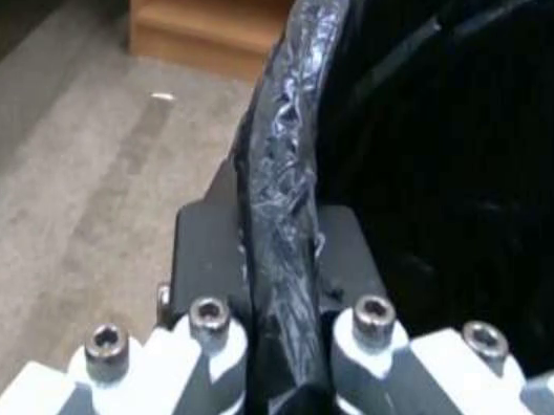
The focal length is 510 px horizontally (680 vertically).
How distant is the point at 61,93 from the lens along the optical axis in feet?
2.96

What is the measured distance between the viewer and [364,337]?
89 mm

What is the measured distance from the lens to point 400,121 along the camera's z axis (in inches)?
7.75

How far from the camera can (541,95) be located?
20.5 centimetres

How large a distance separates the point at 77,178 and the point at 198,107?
0.28 meters

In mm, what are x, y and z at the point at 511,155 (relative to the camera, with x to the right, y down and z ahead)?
(92, -16, 216)

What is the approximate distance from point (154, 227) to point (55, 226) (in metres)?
0.14

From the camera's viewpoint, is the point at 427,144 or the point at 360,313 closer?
the point at 360,313

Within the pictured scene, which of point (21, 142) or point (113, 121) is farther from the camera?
point (113, 121)

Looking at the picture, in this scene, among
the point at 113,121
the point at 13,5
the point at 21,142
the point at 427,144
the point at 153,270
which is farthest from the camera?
the point at 13,5

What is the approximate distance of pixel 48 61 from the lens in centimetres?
96.9

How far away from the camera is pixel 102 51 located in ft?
3.42

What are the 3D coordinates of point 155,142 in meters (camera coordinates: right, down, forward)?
(-0.209, -0.085, 0.856)

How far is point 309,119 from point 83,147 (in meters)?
0.77

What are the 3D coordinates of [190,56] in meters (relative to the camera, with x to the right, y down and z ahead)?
(-0.185, -0.241, 1.063)

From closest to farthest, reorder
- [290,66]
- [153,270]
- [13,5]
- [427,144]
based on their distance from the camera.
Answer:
1. [290,66]
2. [427,144]
3. [153,270]
4. [13,5]

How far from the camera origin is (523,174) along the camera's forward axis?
0.719ft

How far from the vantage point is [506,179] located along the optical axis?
220 millimetres

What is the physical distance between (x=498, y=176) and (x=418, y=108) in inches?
1.87

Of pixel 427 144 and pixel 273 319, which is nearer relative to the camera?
pixel 273 319

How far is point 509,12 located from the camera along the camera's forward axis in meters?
0.19

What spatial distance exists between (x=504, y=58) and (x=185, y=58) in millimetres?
933

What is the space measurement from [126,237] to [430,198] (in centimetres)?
53.8
